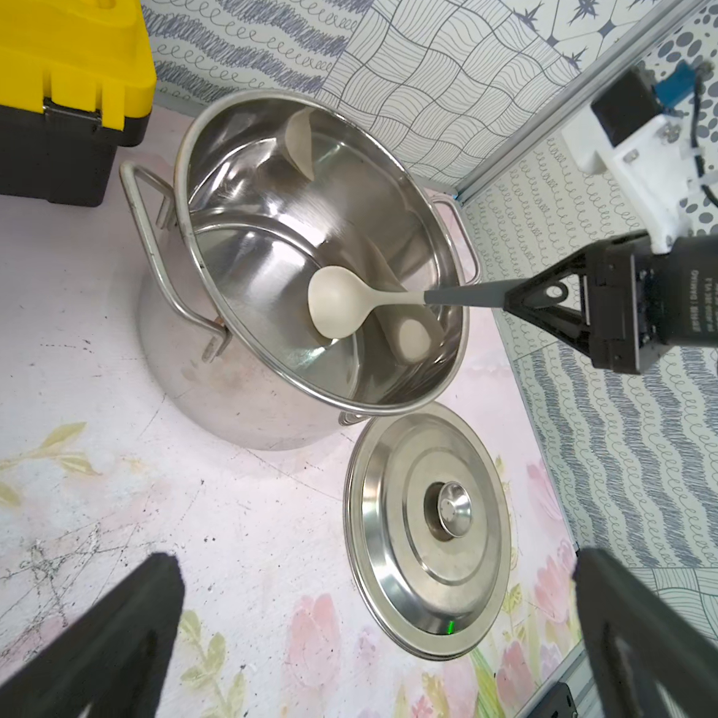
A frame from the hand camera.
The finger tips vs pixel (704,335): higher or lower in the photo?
lower
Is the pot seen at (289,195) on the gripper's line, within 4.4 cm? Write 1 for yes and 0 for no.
0
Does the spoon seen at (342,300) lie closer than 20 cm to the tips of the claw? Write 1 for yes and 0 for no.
0
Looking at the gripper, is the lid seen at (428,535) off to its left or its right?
right
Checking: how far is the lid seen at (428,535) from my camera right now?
46.1 cm
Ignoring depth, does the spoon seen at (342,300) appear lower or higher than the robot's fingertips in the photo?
higher
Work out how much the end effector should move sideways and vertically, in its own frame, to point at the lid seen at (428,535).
5.8 cm to the right, then 30.2 cm down
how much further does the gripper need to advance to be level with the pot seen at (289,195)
40.6 cm
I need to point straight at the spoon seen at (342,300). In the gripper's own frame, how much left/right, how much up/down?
3.9 cm to the left, then 8.8 cm down
